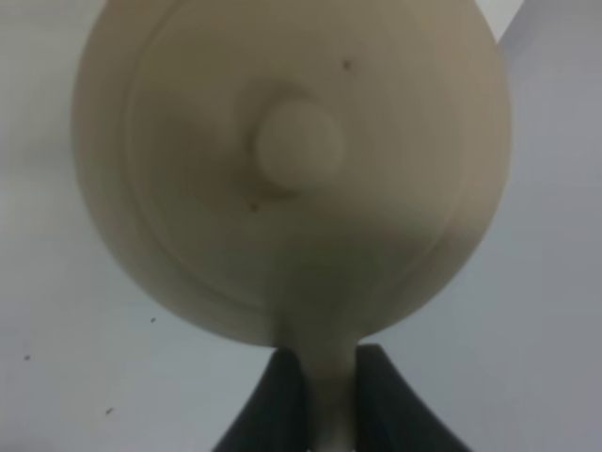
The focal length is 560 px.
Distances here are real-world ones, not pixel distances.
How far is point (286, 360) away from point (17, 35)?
0.415ft

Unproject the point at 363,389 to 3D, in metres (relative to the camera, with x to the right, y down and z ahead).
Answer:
(0.011, 0.028, 0.099)

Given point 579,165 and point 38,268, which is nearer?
point 38,268

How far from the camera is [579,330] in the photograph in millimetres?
447

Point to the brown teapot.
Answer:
(295, 141)

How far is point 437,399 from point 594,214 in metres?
0.189

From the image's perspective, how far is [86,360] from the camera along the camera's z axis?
0.287 meters

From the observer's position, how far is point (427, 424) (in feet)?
0.281

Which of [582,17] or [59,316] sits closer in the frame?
[59,316]

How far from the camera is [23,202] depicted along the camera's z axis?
20.2 cm

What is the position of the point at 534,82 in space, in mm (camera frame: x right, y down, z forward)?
(178, -111, 433)

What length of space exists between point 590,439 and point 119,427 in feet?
1.183

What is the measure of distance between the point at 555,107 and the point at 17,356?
1.290 ft

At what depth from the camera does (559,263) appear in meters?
0.443

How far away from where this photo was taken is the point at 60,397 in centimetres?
29.1

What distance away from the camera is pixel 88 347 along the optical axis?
0.925 ft

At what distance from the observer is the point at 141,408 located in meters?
0.359

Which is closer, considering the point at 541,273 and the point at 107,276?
the point at 107,276
